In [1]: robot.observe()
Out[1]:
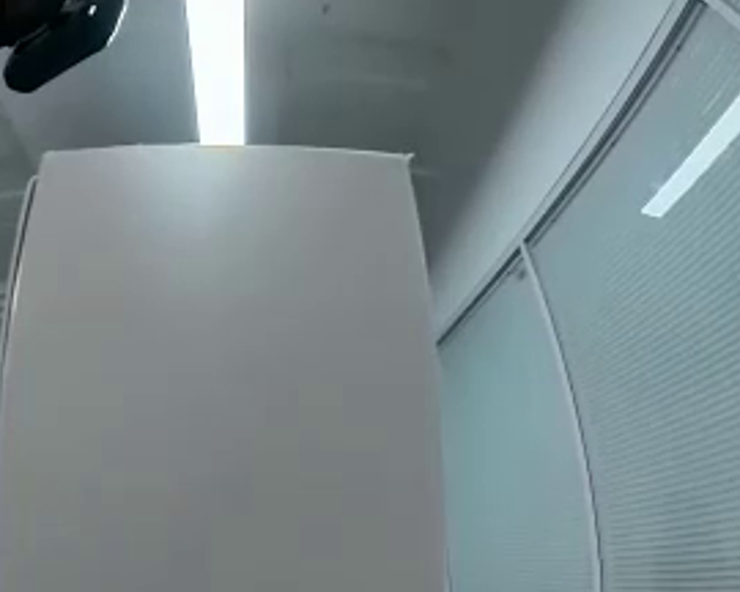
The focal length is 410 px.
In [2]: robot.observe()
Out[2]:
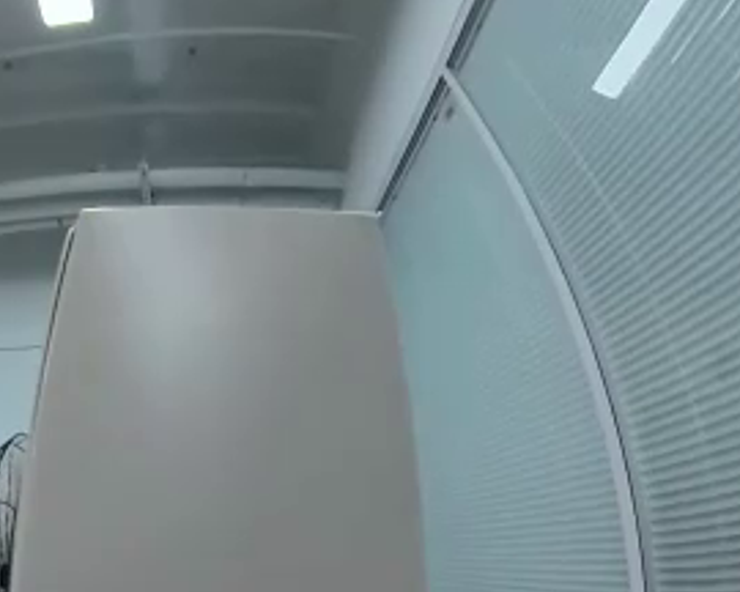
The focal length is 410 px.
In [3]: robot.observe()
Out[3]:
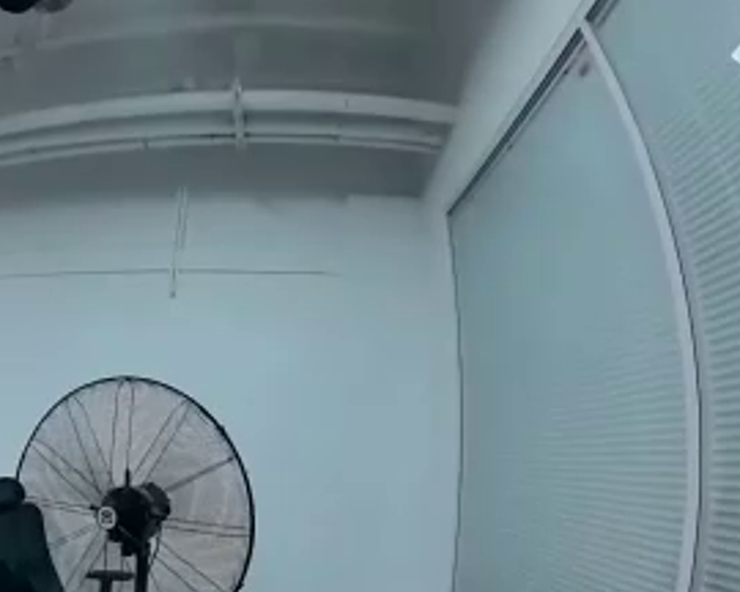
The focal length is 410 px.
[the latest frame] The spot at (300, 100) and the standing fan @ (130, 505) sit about 1.77 m from each other.
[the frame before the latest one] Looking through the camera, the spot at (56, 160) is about 2.15 m away.
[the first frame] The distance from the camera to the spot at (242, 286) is 0.07 m.
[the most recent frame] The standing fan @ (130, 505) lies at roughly 0.90 m from the camera.
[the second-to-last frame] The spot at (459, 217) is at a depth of 1.35 m.
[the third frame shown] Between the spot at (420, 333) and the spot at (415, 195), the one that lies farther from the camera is the spot at (415, 195).
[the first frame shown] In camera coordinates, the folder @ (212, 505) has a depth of 0.06 m.
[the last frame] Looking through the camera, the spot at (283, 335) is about 1.97 m away.
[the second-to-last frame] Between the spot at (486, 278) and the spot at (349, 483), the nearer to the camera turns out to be the spot at (349, 483).
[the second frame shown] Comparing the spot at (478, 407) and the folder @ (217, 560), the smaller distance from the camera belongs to the folder @ (217, 560).
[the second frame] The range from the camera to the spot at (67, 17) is 1.16 m.
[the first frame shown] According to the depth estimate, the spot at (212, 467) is 0.06 m from the camera.
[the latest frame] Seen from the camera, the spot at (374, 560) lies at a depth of 1.65 m.
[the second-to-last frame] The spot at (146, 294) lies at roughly 0.07 m from the camera.
